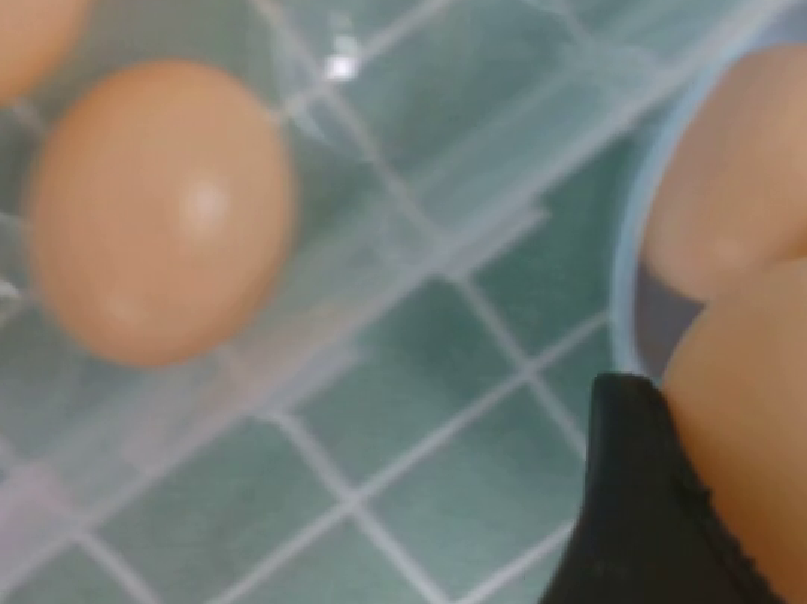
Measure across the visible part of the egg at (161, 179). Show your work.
True size ≈ 4.9 cm
Edges: (161, 63), (161, 364)
Size in the image = 364 − 63 = 301 px
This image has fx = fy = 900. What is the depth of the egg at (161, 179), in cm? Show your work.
Distance = focal length × true size ÷ size in the image = 900 × 4.9 ÷ 301 = 14.7 cm
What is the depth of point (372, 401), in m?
0.191
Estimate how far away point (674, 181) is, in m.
0.156
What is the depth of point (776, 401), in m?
0.103
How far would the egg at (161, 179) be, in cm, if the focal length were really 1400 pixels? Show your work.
Distance = focal length × true size ÷ size in the image = 1400 × 4.9 ÷ 301 = 22.8 cm
